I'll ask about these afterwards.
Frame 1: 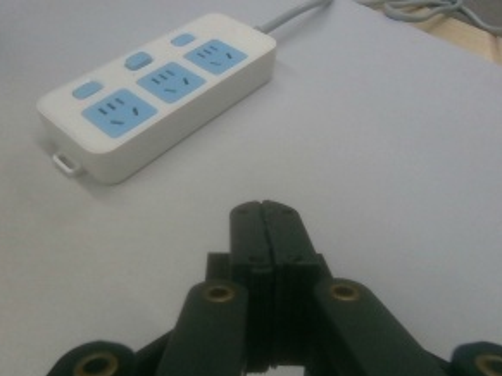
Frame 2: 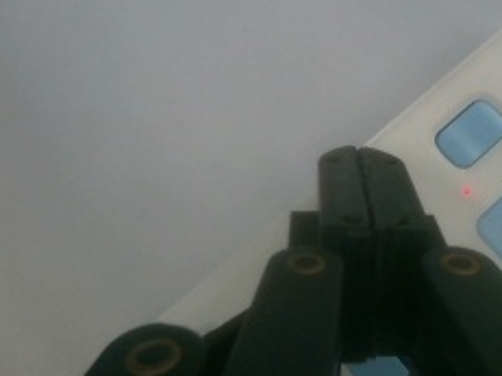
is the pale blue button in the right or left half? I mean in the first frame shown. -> left
